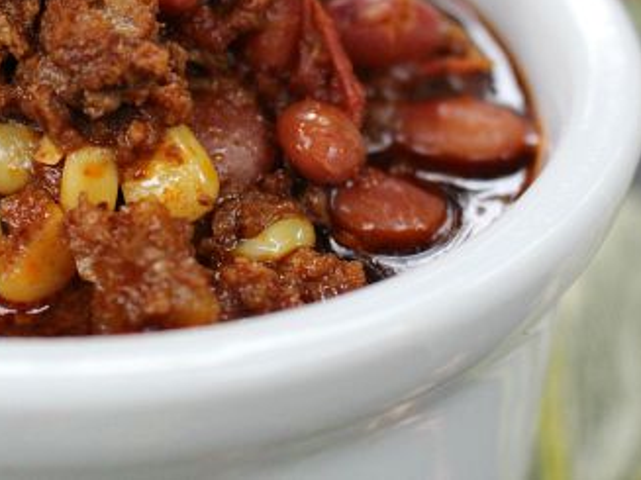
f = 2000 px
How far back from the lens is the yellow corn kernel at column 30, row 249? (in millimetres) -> 184 millimetres.
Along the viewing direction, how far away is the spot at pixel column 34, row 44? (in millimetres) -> 193 millimetres.
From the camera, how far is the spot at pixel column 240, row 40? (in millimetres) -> 205 millimetres.
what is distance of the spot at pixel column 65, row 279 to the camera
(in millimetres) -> 186 millimetres.
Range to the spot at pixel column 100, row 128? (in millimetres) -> 190 millimetres.
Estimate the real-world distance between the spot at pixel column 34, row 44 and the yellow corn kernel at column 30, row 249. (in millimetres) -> 21 millimetres.
